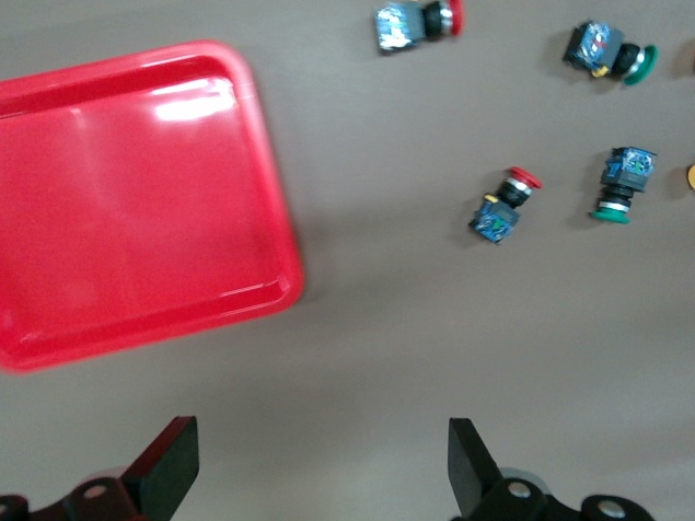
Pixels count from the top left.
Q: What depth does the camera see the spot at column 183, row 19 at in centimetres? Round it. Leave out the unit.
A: 39
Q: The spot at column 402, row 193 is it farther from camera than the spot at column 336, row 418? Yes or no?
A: no
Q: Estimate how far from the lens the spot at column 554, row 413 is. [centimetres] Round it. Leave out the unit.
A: 55
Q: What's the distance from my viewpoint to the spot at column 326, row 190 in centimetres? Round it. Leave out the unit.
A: 44
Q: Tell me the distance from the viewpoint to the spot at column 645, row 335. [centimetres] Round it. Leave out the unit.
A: 53
